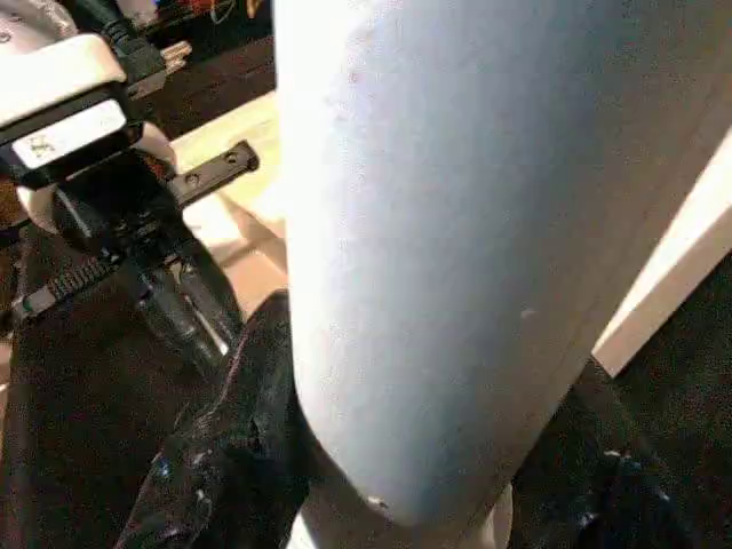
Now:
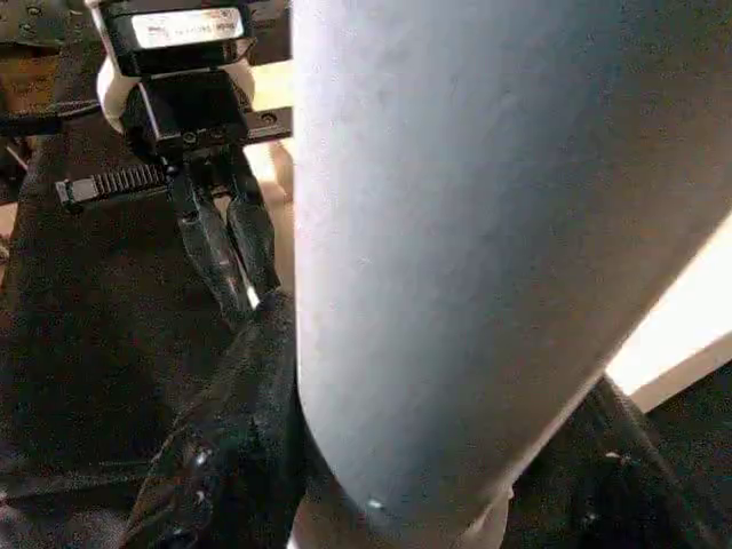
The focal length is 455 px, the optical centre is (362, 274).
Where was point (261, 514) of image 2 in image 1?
on the gripper
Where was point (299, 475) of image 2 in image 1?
on the gripper
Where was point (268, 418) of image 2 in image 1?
on the gripper
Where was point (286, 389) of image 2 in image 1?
on the gripper
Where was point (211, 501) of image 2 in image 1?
on the gripper
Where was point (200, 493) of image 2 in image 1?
on the gripper
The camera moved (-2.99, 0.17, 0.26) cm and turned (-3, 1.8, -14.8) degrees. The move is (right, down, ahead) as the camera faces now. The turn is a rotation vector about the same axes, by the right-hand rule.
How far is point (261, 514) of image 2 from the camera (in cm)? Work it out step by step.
Same point in image 1: it moves with the camera, so can't triangulate
Estimated depth ≈ 7.0 cm
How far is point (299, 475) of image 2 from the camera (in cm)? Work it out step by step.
Same point in image 1: it moves with the camera, so can't triangulate
Estimated depth ≈ 7.9 cm
